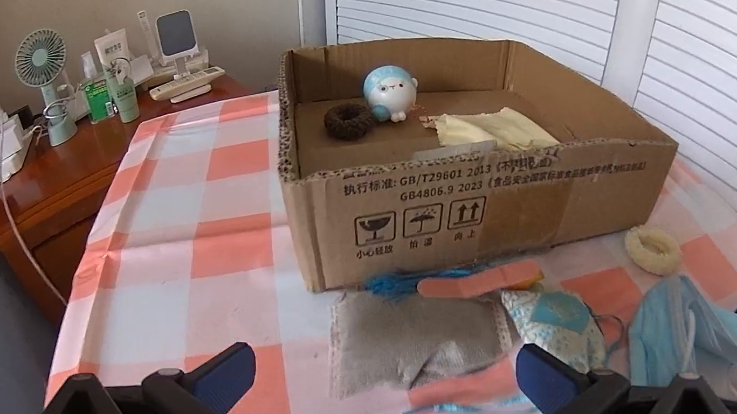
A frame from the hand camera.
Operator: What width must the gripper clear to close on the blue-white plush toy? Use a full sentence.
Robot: Width-wise, the blue-white plush toy comes in at 45 mm.
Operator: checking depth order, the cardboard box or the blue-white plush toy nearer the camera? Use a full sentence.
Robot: From the camera's viewpoint, the closer of the cardboard box and the blue-white plush toy is the cardboard box.
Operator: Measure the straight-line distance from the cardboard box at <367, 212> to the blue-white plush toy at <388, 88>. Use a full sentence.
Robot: The estimated distance from the blue-white plush toy at <388, 88> to the cardboard box at <367, 212> is 179 mm.
